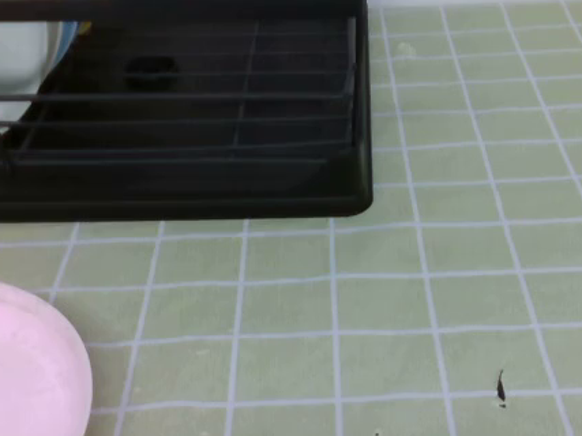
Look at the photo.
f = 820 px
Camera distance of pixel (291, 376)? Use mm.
~360 mm.

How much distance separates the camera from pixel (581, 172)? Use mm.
~462 mm.

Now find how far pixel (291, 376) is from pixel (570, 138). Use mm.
~239 mm.

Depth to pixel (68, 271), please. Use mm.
~413 mm.

